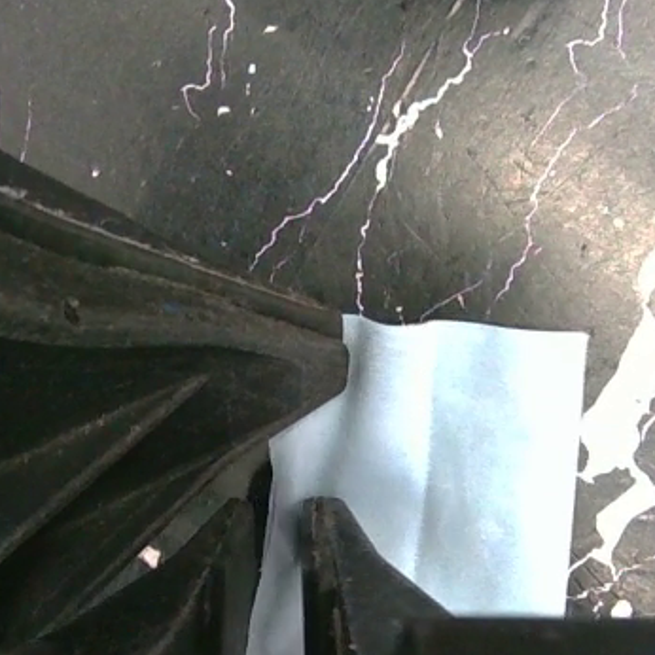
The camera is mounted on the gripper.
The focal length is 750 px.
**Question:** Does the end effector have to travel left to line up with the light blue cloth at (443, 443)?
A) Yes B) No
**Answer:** B

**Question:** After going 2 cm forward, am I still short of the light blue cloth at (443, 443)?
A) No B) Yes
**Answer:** A

